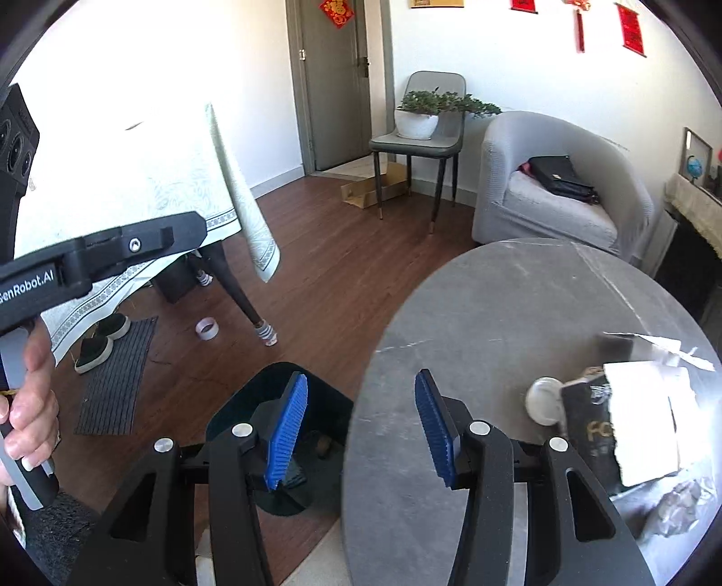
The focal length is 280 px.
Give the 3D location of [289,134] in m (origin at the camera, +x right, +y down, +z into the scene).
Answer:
(-0.566, -1.349, 1.848)

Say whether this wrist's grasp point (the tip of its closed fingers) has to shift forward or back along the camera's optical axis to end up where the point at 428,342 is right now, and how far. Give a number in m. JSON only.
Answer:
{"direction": "forward", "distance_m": 0.057}

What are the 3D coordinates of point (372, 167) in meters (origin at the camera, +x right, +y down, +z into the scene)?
(0.109, -1.191, 2.200)

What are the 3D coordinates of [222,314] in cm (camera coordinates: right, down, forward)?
(-52.9, 4.1, 96.9)

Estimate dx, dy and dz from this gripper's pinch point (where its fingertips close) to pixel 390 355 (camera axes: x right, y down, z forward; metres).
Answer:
(0.019, -0.002, 0.052)

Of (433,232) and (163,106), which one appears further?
(433,232)

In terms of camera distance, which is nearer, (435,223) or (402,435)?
(402,435)

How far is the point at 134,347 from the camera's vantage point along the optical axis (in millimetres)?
857

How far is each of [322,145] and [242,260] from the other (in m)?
1.477

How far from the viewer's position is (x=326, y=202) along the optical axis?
5.450 ft

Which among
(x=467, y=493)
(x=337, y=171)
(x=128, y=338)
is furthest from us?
(x=337, y=171)

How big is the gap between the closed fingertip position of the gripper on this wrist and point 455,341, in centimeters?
8.8

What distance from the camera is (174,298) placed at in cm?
103.1

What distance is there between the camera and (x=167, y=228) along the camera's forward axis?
0.098 m

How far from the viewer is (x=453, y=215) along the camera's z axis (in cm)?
143.2

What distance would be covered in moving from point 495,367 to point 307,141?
234.1 cm

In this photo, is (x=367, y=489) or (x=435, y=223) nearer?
(x=367, y=489)

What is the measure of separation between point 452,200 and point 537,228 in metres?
0.814

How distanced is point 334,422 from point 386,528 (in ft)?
1.537

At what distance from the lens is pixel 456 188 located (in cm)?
144.8

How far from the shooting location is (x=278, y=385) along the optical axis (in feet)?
1.609

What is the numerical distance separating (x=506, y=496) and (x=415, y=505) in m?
0.084

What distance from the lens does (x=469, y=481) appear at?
0.063 metres

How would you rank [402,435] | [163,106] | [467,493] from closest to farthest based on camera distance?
[467,493] < [402,435] < [163,106]

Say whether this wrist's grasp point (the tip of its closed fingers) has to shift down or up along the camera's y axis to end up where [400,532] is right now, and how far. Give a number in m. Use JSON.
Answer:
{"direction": "down", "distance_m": 0.074}

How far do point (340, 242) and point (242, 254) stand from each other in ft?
1.624

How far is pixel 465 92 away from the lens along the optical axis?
1058 mm
